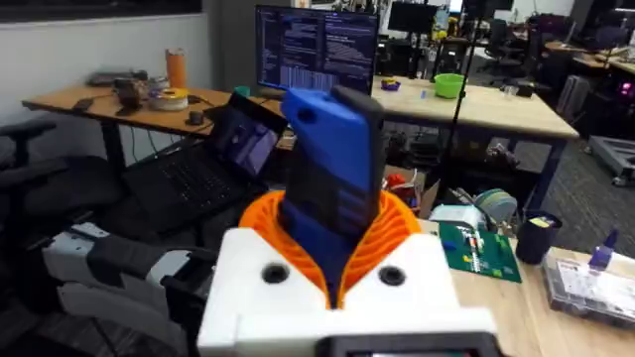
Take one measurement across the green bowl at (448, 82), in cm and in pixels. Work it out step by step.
True size ≈ 18.0 cm
Edge pixels: (436, 86), (460, 86)
Size in the image = 460 - 436 = 24 px
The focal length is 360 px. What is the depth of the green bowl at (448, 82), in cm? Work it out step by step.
Depth = focal length × true size / size in the image = 360 × 18.0 / 24 = 270.0 cm
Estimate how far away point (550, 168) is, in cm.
228.5
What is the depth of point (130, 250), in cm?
45.8
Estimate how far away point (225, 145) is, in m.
1.09
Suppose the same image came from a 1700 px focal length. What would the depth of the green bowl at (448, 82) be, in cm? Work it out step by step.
Depth = focal length × true size / size in the image = 1700 × 18.0 / 24 = 1275.0 cm
